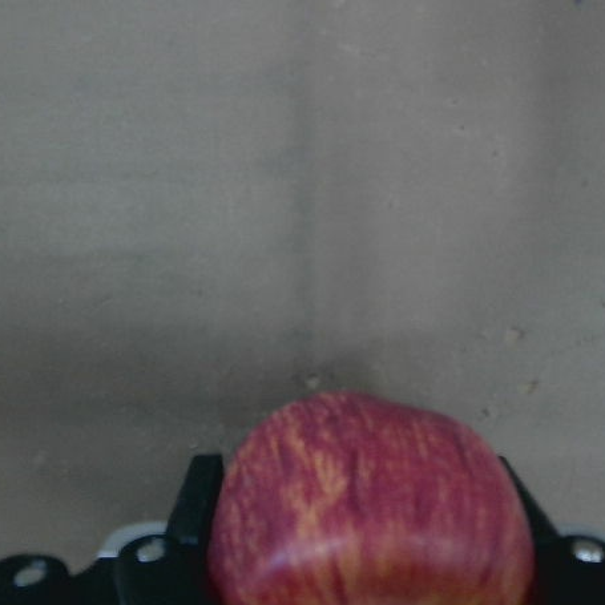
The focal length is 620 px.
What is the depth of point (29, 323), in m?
0.15
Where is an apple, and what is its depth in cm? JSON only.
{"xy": [364, 500], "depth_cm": 10.2}
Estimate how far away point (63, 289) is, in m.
0.15
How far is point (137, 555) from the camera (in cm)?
10.2
